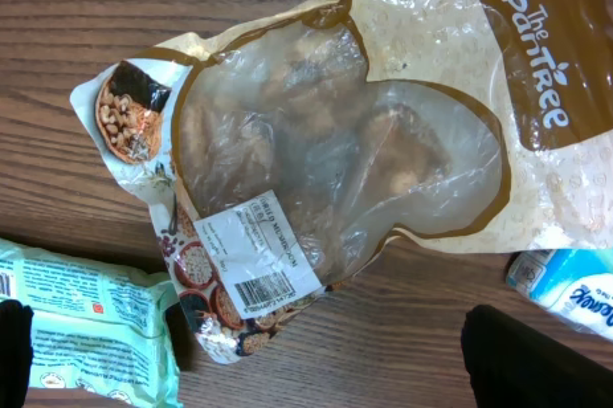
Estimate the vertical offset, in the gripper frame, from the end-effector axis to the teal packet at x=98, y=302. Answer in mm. down: 73 mm
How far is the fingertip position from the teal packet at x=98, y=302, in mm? roughly 137 mm
